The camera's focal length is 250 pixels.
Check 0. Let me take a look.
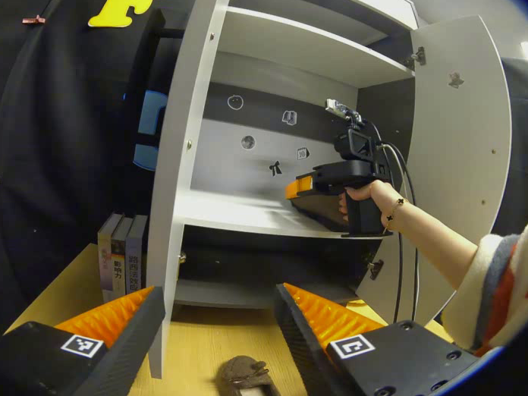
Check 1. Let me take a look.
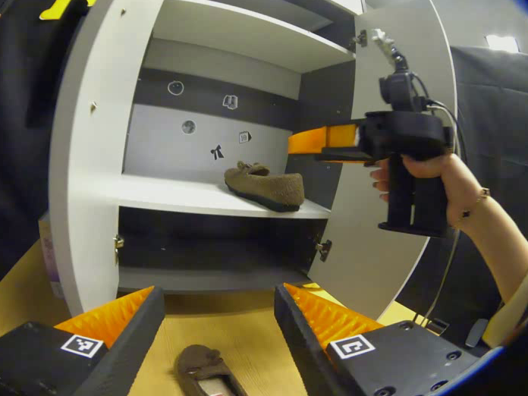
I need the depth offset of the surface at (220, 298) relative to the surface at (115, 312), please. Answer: 49.7 cm
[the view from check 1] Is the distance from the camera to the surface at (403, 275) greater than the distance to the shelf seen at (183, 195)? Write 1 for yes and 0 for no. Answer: 0
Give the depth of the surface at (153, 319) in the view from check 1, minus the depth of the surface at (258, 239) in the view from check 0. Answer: -60.4 cm
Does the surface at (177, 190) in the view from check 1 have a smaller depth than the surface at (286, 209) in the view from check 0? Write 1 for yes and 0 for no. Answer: 1
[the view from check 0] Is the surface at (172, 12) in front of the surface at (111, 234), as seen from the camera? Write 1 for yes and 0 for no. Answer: 0
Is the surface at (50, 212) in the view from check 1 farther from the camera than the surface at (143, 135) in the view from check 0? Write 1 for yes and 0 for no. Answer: 0
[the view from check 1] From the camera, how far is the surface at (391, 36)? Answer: 37.8 cm
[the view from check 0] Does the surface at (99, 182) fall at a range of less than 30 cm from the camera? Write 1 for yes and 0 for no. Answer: 0
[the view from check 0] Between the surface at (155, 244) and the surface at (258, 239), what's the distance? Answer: 58.9 cm
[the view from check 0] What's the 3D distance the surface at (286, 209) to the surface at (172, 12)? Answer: 95.5 cm
